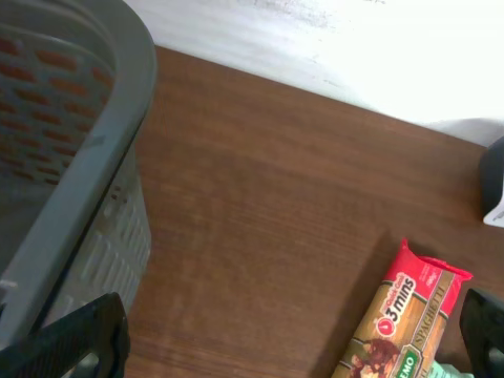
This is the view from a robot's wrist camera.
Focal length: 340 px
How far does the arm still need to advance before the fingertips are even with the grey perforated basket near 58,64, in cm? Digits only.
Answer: 16.8
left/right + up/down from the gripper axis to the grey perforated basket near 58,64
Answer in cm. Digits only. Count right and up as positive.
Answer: -15.9, 4.8
